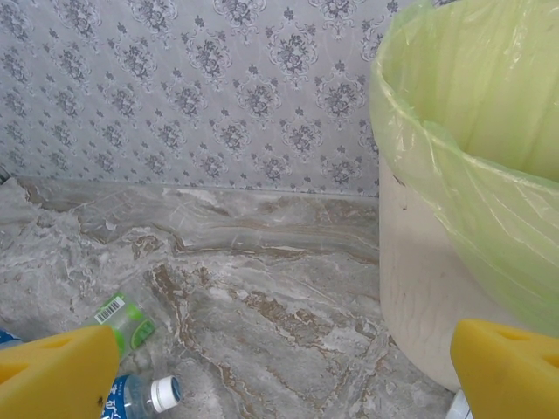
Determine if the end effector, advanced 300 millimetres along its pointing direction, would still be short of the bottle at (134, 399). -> No.
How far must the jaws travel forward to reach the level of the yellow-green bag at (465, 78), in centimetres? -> ~27.7 centimetres.
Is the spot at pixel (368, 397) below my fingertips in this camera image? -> Yes.
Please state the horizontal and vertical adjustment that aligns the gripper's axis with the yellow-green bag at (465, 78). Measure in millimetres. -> Right 177 millimetres; up 48 millimetres.
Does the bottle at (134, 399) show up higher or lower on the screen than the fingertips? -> Lower.
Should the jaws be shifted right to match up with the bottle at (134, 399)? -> No.
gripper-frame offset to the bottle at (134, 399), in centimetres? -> Left 14.5 centimetres; down 24.0 centimetres; forward 15.3 centimetres.
